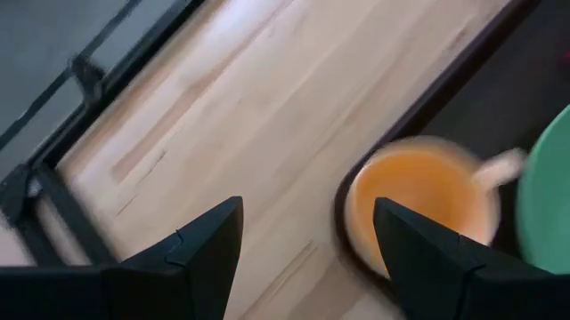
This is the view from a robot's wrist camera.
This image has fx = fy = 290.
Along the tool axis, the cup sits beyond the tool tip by 0.087 m.
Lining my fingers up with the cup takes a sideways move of 0.083 m right.
